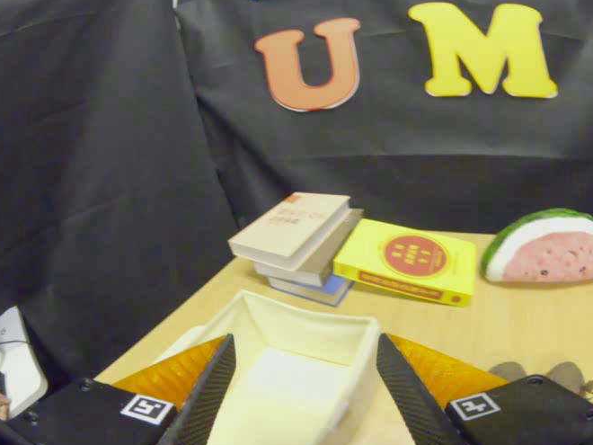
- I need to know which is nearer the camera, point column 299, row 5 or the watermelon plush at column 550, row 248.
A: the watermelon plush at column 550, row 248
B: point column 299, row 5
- A: the watermelon plush at column 550, row 248
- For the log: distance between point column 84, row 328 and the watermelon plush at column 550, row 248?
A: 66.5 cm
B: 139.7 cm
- B: 139.7 cm
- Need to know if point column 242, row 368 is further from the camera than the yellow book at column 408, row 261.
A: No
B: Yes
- A: No
